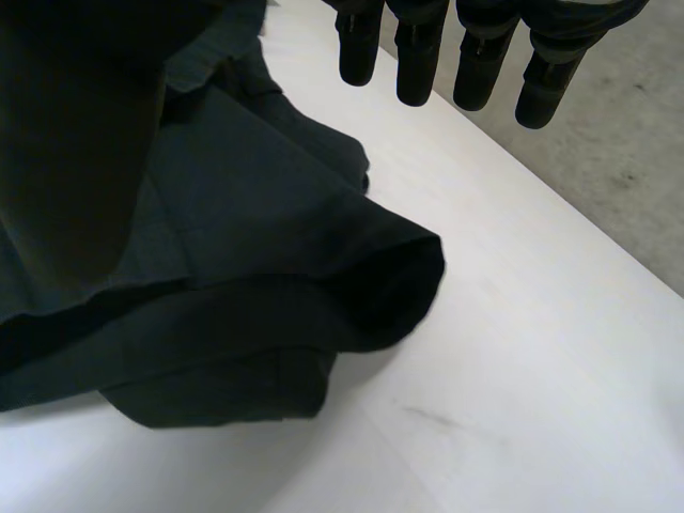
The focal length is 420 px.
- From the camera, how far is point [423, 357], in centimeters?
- 29.3 cm
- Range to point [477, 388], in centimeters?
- 29.1 cm
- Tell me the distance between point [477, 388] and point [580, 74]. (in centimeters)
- 50.9 cm
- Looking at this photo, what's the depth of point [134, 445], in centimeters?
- 19.1 cm
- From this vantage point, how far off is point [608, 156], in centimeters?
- 58.5 cm
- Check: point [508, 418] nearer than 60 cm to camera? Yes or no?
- yes
